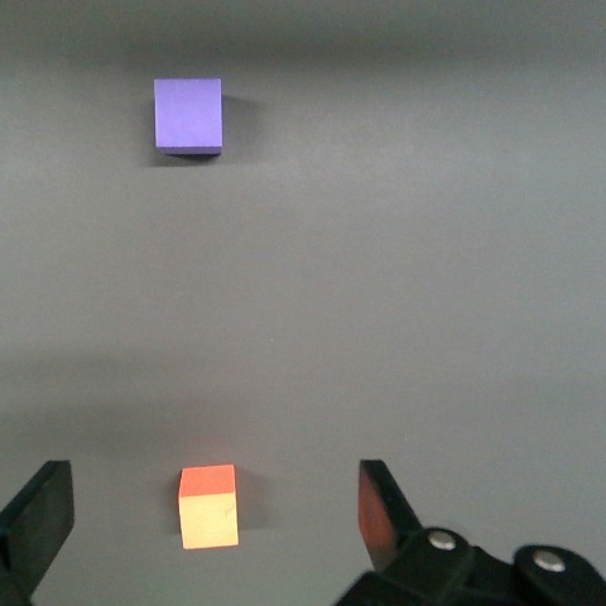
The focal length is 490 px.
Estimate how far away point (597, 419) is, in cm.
58.1
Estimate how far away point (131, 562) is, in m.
0.592
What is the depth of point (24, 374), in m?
0.546
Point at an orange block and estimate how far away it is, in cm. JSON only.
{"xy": [207, 498], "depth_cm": 52.2}
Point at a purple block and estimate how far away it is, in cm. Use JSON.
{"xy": [188, 104], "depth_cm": 44.9}
